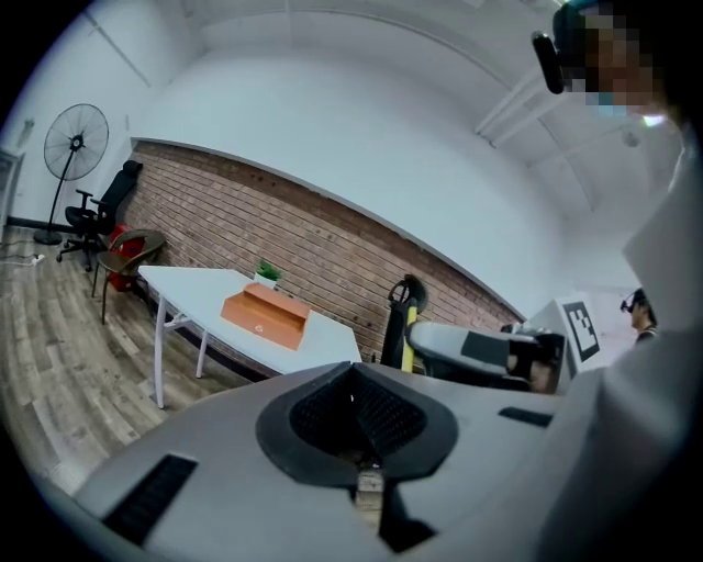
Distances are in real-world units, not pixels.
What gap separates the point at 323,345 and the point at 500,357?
0.560m

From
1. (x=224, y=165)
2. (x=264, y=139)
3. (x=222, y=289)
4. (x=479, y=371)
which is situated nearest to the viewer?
(x=479, y=371)

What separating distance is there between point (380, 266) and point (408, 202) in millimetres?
465

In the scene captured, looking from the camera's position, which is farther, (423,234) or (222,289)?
(423,234)

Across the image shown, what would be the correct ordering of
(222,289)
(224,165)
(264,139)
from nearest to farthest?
(222,289) → (264,139) → (224,165)

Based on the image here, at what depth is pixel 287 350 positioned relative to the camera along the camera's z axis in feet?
1.399

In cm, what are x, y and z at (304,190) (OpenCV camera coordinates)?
(-33.1, -63.3, 104.9)

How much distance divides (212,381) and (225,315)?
94.3cm

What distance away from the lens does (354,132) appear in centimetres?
93.6

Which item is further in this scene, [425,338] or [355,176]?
[355,176]

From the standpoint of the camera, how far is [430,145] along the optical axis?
1.000 m

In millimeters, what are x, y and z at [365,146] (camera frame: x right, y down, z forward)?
(87, -921, 950)

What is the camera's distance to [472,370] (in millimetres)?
96

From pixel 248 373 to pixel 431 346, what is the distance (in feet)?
4.726

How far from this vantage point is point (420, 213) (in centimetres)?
101.2

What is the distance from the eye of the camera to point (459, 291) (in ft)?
3.978

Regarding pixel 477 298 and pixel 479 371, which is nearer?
pixel 479 371

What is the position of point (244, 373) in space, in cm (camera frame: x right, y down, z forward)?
(-83.5, 71.9, 105.4)

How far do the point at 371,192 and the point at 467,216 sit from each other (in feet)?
2.465

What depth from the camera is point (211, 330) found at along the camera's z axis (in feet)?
1.082

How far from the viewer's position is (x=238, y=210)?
1.005 meters

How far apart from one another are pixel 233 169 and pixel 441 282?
1.838m

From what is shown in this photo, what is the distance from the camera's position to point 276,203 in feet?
3.390
